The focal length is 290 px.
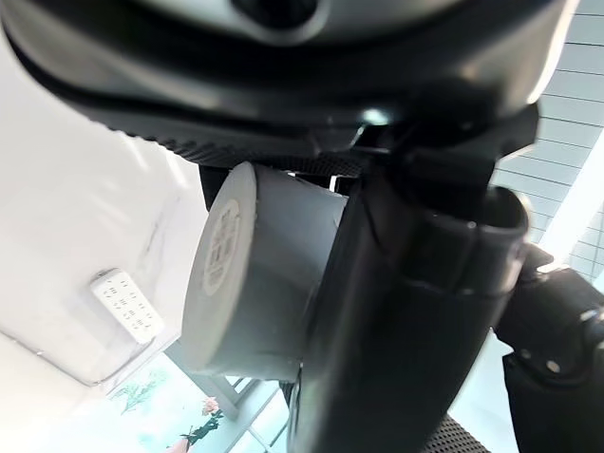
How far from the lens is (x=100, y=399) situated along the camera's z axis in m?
0.584

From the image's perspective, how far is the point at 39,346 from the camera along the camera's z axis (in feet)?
1.789

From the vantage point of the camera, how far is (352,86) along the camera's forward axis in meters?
0.045

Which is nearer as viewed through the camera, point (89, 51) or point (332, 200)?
point (89, 51)

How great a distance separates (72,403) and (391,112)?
2.373 ft

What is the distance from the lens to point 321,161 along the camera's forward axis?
3.20 inches

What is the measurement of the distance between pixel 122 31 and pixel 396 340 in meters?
0.067

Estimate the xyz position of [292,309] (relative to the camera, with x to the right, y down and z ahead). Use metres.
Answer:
(-0.002, 0.021, 0.071)

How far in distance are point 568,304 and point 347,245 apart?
0.087 metres

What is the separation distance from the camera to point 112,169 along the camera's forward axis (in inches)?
21.86

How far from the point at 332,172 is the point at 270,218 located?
2.8 cm

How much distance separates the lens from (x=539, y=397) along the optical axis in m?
0.094

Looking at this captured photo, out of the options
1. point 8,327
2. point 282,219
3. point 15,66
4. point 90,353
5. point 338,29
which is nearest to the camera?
point 338,29

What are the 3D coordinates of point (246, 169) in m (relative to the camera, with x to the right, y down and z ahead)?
(-0.017, -0.017, 0.087)

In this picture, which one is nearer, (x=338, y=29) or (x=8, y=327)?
(x=338, y=29)

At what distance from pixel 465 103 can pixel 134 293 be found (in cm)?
73.1

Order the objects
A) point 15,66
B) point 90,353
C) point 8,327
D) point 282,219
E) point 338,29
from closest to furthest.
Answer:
point 338,29, point 282,219, point 15,66, point 8,327, point 90,353

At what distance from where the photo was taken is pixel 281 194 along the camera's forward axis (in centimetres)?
8.0

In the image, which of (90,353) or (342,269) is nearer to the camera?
(342,269)

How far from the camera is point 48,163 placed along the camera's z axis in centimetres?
49.0

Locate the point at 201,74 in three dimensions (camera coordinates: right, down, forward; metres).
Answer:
(-0.015, -0.023, 0.045)

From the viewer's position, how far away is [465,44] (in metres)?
0.041

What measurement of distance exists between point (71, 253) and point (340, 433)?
64.3cm
